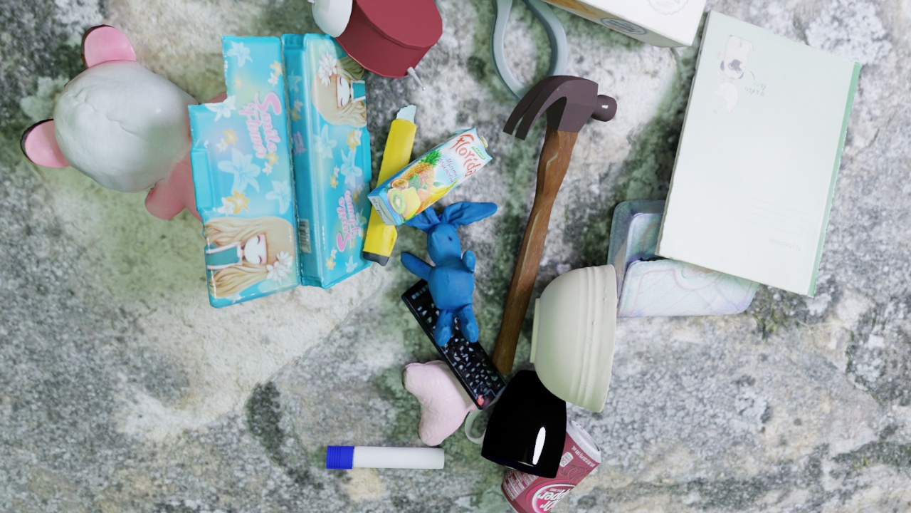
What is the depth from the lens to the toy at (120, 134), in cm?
59.9
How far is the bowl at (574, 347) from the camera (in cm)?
67.0
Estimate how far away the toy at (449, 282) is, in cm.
65.6
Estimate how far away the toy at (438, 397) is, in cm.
72.1
